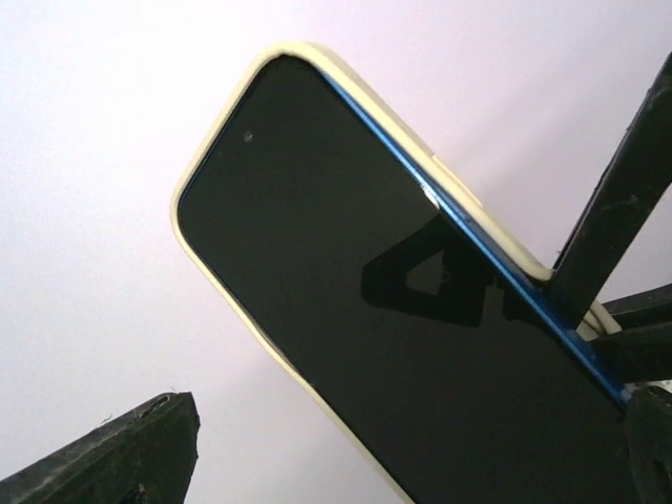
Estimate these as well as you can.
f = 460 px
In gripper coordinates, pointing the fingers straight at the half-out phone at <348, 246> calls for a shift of 1.6 centimetres to the left and 2.4 centimetres up.
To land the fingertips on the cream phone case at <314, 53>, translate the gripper 2.3 centimetres to the left, 6.9 centimetres up and 4.3 centimetres forward.
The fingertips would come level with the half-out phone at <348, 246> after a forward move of 3.3 centimetres.
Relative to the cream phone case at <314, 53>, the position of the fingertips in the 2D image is lower.
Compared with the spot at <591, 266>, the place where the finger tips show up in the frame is lower.
